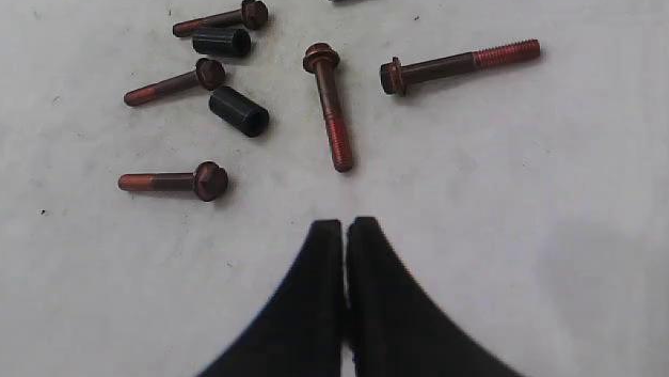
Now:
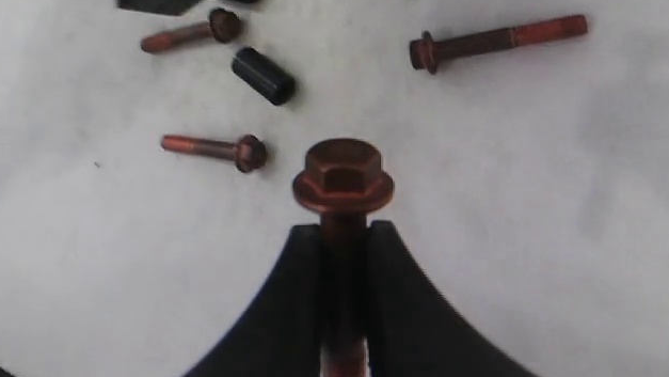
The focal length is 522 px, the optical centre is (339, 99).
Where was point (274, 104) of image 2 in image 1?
[244, 134]
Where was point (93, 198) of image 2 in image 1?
[26, 250]
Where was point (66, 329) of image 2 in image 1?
out of view
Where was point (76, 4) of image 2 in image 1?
[73, 71]
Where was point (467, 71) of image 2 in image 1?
[433, 96]
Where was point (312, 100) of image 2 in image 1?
[283, 133]
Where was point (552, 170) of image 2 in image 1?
[514, 175]
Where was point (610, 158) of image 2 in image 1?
[570, 159]
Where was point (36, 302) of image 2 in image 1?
out of view
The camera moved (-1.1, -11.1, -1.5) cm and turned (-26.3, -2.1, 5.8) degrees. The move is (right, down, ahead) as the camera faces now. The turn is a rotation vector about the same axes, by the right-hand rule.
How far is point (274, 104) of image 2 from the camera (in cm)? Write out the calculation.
Same point in image 1: (244, 134)
Lens distortion: small
With the camera's turn undone = (244, 134) rotated by (26.3, 2.1, -5.8) degrees = (249, -106)
Shift in y = -106 - 104 = -210 px
Pixels from centre = -106 - 99 = -205 px
Depth = (focal length * move down - pixels from centre * move ahead) / shift = (522 * (-11.1) - (-205) * (-1.5)) / (-210) = (-5794.2 - 307.5) / (-210) = -6101.7 / (-210) = 29.1 cm
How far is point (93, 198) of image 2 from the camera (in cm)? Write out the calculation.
Same point in image 1: (26, 250)
Lens distortion: small
With the camera's turn undone = (26, 250) rotated by (26.3, 2.1, -5.8) degrees = (66, 34)
Shift in y = 34 - 198 = -164 px
Pixels from centre = 34 - 99 = -65 px
Depth = (focal length * move down - pixels from centre * move ahead) / shift = (522 * (-11.1) - (-65) * (-1.5)) / (-164) = (-5794.2 - 97.5) / (-164) = -5891.7 / (-164) = 35.9 cm
